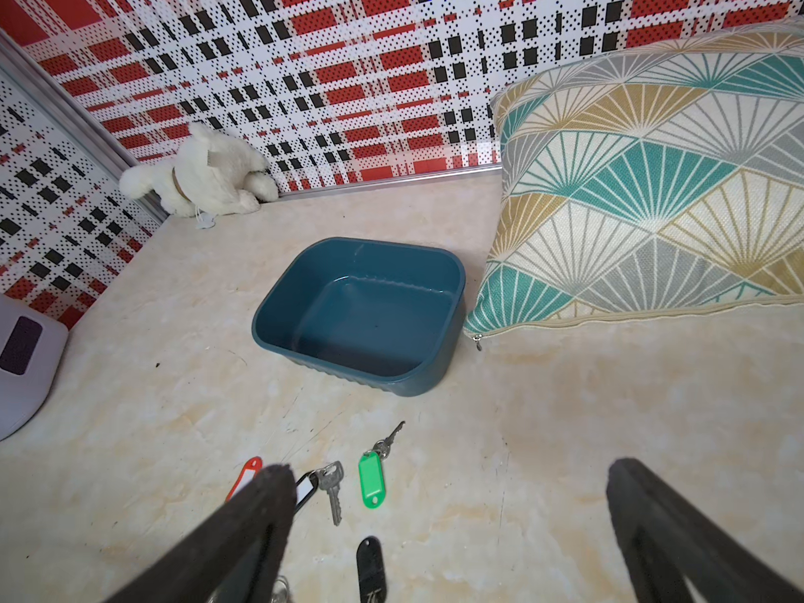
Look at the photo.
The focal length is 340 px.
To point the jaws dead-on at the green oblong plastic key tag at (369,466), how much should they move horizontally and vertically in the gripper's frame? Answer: You'd move 8.1 cm left and 20.4 cm down.
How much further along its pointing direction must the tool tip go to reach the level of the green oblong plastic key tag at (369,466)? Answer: Still 16.8 cm.
